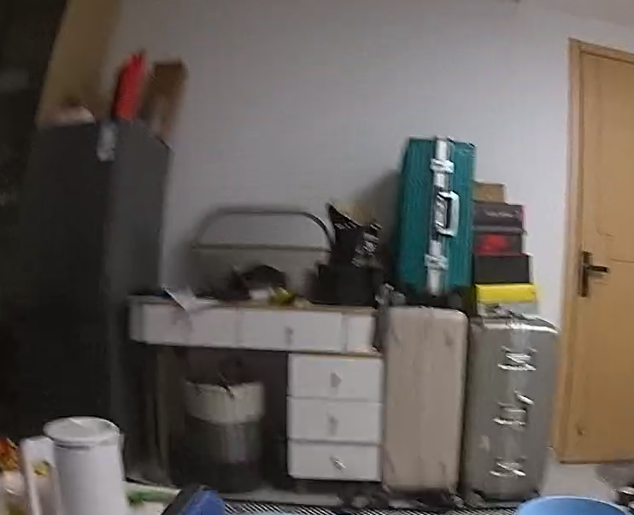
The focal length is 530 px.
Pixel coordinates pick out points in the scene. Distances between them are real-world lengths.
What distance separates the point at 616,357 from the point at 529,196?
3.005 ft

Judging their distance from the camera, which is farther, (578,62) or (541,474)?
(578,62)

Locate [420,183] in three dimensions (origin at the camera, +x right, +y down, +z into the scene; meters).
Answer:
(0.382, -0.284, 1.952)

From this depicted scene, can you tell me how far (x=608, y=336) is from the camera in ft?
7.40

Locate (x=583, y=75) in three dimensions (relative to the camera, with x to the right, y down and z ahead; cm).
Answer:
(130.2, -99.2, 236.1)

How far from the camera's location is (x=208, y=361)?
2.34 meters

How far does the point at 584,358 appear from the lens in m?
2.26

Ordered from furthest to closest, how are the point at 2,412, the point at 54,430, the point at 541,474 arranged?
the point at 2,412 > the point at 541,474 > the point at 54,430

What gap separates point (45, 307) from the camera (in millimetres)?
2004

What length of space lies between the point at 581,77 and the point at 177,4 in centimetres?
217.9

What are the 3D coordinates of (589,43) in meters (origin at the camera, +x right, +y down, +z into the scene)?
(1.358, -1.196, 2.370)

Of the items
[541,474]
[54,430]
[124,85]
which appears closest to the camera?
[54,430]

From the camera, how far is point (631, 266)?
2.27 metres

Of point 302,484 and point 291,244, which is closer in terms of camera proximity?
point 302,484

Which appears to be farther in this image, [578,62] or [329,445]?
[578,62]

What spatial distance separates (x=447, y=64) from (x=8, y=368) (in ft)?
8.10

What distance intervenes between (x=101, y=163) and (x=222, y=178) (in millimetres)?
654

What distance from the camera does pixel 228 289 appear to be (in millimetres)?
2080

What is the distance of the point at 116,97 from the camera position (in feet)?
7.62

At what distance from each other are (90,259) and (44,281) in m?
0.26

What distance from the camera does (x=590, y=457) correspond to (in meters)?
2.21

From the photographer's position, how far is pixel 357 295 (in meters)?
1.96

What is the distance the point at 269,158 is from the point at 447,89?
90.8cm
